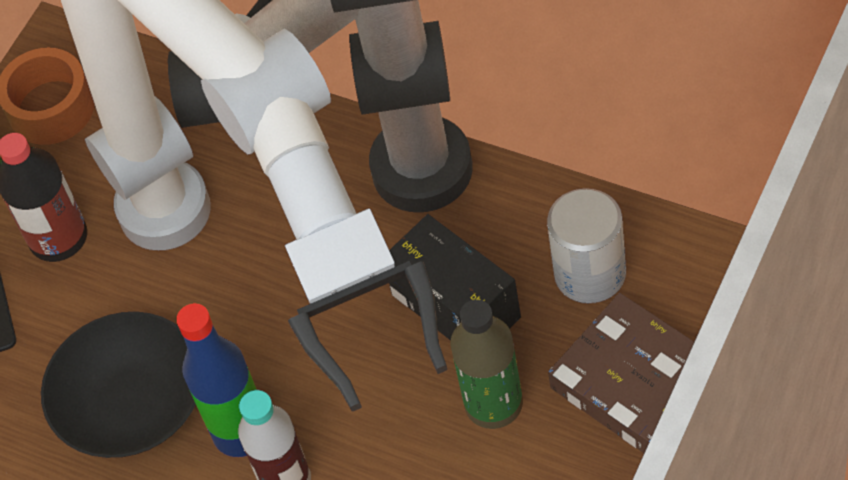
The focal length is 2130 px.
[INFO] the bottle at pixel (215, 378) depth from viewpoint: 2.01m
[INFO] the spot at (38, 356) depth: 2.23m
[INFO] the box at pixel (453, 276) z distance from camera: 2.13m
[INFO] the bowl at pixel (118, 385) range from camera: 2.20m
[INFO] estimated depth of the spot at (194, 462): 2.14m
[INFO] depth at the spot at (386, 112): 2.16m
